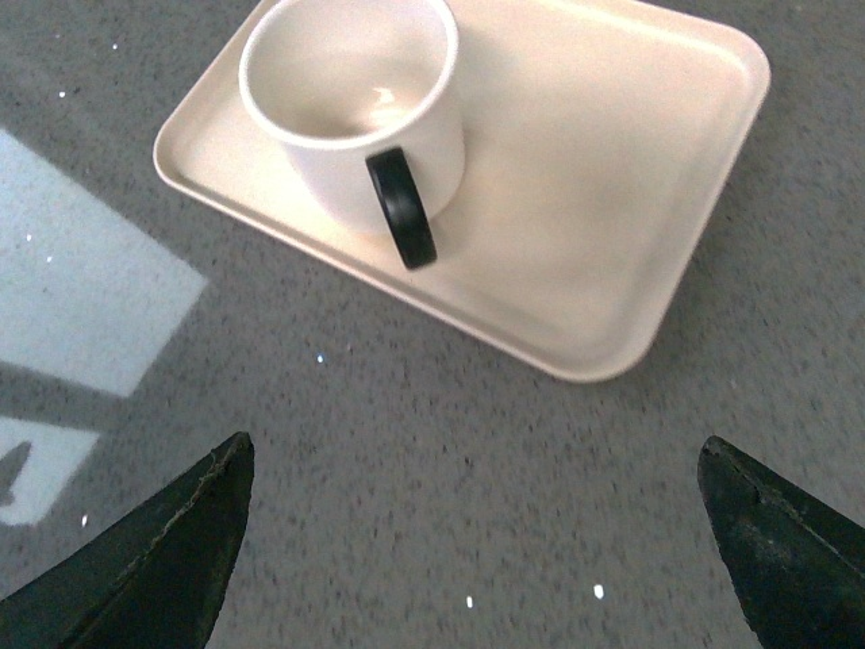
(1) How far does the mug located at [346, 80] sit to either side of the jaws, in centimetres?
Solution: Left by 5.2 centimeters
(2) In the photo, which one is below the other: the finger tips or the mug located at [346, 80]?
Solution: The finger tips
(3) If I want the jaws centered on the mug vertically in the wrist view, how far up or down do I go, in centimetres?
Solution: Up by 4.4 centimeters
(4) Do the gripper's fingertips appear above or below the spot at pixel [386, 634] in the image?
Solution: Above
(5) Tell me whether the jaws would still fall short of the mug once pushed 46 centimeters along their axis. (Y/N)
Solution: N
